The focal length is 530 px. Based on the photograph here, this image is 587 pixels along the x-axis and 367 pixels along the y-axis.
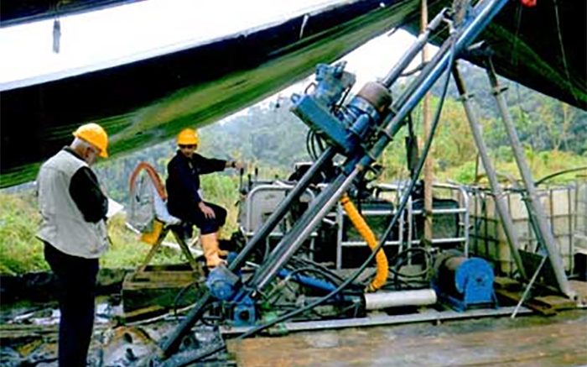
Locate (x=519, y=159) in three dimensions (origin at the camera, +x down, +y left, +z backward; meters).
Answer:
(-0.14, -1.33, -3.11)

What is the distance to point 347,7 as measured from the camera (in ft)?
11.7

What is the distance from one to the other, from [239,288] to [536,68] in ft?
11.1

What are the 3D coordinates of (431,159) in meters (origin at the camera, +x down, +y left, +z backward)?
(-0.18, -1.03, -3.95)

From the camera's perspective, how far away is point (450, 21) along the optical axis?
296 centimetres

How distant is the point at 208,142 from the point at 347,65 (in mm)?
7527

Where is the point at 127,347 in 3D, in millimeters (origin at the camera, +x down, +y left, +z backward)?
(969, 981, -3131)

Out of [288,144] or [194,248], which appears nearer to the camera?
[194,248]

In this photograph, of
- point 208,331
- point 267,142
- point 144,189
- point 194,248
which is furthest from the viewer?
point 267,142

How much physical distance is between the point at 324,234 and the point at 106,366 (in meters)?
1.81

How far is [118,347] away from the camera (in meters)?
3.14

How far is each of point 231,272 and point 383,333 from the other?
836 mm

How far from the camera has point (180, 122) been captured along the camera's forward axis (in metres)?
4.30

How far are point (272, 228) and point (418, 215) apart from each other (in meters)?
1.50

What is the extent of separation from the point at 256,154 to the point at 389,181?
443 cm

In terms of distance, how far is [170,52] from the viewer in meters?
3.20

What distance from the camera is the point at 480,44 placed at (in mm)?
3074

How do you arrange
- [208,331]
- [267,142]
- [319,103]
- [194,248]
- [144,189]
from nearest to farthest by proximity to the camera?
[319,103], [208,331], [144,189], [194,248], [267,142]

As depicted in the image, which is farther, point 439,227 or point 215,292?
point 439,227

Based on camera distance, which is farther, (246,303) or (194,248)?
(194,248)

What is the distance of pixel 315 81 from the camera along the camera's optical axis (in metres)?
2.71

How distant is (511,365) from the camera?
2174mm

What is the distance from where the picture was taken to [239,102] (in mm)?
4422
